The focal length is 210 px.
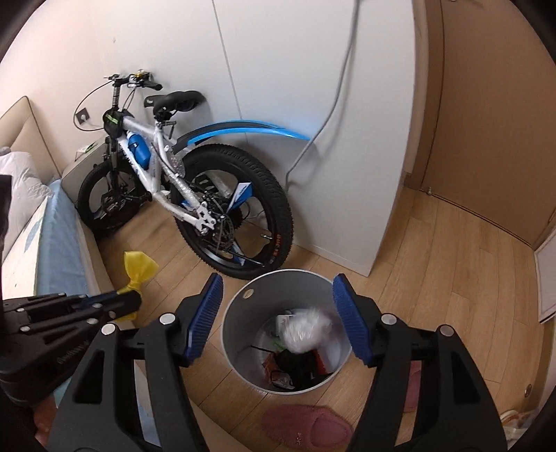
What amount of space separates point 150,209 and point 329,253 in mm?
1014

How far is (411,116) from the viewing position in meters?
0.262

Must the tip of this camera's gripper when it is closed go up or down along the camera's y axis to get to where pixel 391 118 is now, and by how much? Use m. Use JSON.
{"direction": "up", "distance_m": 0.209}

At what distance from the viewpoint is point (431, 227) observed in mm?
707

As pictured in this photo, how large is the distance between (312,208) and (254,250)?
30.0 cm

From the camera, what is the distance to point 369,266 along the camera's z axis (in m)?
0.594

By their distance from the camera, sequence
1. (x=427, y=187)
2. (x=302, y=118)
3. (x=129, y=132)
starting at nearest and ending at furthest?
(x=302, y=118) < (x=129, y=132) < (x=427, y=187)

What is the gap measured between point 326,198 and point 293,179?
10.0 centimetres

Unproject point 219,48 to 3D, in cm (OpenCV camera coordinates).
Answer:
(-13.5, -40.5, 35.9)

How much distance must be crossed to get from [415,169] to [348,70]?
2.431 feet

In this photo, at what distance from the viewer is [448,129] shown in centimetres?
57.8

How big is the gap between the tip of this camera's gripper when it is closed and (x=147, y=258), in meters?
0.121

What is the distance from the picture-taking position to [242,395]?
439 millimetres

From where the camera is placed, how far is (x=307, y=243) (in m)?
0.721

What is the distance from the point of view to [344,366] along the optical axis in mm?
464

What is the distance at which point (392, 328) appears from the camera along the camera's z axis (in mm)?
66

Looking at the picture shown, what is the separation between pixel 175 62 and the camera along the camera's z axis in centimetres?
45.6

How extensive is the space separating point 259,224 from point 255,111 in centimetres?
45.4

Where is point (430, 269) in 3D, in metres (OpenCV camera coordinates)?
(0.530, 0.160, 0.595)

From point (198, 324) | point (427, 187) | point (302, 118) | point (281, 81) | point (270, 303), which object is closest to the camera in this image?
point (198, 324)

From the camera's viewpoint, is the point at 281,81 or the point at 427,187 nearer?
the point at 281,81

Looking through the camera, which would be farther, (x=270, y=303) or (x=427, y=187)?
(x=427, y=187)

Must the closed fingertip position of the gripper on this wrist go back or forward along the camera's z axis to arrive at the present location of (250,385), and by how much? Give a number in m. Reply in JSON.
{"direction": "forward", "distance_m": 0.125}

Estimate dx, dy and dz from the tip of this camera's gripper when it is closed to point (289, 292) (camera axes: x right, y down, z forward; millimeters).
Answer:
(26, 121, 339)

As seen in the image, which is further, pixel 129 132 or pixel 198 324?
pixel 129 132

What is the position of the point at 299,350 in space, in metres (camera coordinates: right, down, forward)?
(0.052, 0.302, 0.442)

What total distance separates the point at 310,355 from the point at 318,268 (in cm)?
30.9
